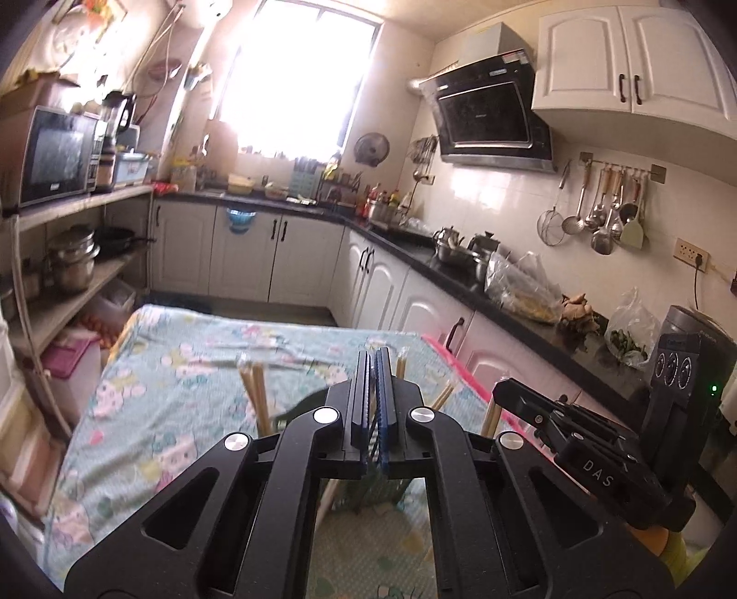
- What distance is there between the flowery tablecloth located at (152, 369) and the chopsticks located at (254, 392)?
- 311 mm or so.
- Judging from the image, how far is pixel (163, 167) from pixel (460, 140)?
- Just about 1998 mm.
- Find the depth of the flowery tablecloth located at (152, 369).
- 385 mm.
